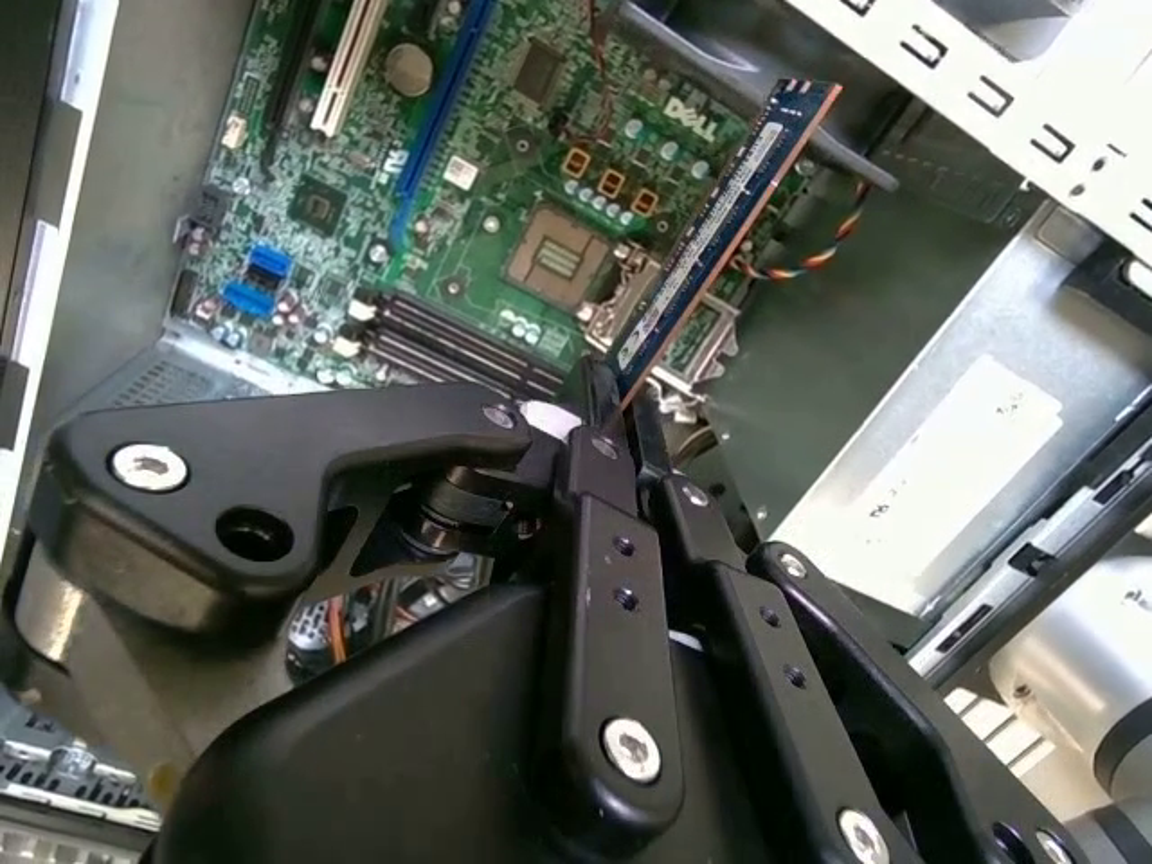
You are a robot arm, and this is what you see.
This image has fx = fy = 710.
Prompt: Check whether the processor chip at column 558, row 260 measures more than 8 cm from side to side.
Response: Nope

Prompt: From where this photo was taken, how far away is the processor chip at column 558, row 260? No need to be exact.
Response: Roughly 35 cm

